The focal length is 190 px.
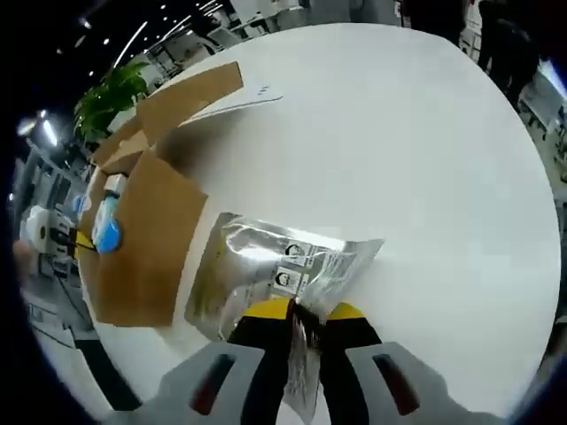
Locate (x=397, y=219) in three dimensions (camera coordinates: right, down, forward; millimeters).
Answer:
(78, 2, 133)

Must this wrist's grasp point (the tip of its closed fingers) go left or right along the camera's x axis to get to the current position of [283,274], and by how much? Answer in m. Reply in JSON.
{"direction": "left", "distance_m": 0.022}

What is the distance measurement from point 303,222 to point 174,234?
118 millimetres

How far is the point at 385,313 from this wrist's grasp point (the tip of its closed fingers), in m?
0.06

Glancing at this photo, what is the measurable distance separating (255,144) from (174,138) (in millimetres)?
216

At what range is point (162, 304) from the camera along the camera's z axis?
12.9cm

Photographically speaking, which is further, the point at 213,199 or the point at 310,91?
the point at 310,91

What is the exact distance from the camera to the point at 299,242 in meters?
0.14

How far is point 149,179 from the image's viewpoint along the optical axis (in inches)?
4.33

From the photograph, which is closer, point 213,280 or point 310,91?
point 213,280

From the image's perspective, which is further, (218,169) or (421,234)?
(218,169)

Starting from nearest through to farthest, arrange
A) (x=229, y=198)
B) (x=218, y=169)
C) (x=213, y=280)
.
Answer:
(x=213, y=280) → (x=229, y=198) → (x=218, y=169)

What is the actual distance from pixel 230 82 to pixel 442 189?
24.7 cm

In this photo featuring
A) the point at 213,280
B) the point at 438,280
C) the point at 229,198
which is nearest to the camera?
the point at 438,280

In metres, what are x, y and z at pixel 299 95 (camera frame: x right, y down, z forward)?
(0.001, -0.169, 0.220)

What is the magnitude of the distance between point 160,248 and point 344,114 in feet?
0.76

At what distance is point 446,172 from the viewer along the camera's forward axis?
0.13m

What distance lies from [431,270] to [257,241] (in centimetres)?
14.1

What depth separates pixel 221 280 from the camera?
0.15 m

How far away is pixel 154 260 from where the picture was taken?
4.81 inches

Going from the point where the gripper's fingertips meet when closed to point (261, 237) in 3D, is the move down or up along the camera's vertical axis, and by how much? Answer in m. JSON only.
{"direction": "up", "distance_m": 0.038}

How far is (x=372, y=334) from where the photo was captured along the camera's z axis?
0.228 feet

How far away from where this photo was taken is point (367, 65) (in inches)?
8.74

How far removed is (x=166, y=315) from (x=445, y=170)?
30.9 cm

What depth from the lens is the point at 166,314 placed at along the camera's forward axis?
13.3 centimetres

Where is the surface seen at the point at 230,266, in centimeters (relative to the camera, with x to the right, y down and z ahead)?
(-5.7, 4.2, 14.8)

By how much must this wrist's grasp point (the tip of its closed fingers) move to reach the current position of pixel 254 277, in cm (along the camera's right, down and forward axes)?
(-4.5, -0.7, 1.1)
